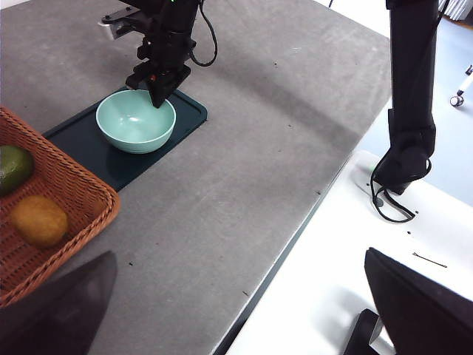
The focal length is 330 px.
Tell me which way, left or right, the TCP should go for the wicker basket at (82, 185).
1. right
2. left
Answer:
2. left
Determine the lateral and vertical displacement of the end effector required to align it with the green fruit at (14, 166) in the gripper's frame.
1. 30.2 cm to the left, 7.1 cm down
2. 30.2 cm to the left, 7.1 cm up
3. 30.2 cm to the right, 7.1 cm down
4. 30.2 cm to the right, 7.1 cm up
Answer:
1. 30.2 cm to the left, 7.1 cm down
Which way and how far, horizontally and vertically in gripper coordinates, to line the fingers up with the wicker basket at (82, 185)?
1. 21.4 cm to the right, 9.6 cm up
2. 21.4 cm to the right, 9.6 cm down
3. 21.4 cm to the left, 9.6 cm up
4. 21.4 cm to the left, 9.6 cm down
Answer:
4. 21.4 cm to the left, 9.6 cm down
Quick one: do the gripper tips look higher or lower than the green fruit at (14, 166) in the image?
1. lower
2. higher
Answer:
1. lower
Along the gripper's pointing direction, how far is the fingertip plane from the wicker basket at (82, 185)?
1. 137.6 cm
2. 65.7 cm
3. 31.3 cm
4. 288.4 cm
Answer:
3. 31.3 cm
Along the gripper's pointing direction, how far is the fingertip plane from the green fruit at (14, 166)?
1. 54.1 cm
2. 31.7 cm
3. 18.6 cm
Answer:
2. 31.7 cm
